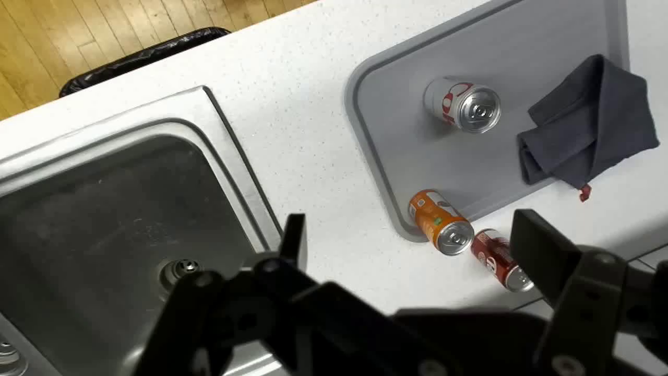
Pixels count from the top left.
Q1. Is the orange can located at (444,225) wider than a width of 8.7 cm?
A1. No.

Q2. In the image, is the grey rectangular tray located at (515,43) up or down from the orange can located at (444,225)?
A2. up

Q3. For grasp planning: is the width of the small silver-grey cylindrical metal can located at (462,102) less than 12 cm?
A3. Yes.

Q4. How do I get the small silver-grey cylindrical metal can located at (462,102) to the location of the grey rectangular tray located at (515,43)? Answer in camera directions: left/right, up/down, forward/back. (Unit: cm)
A4. right 10.0; up 9.9; forward 8.1

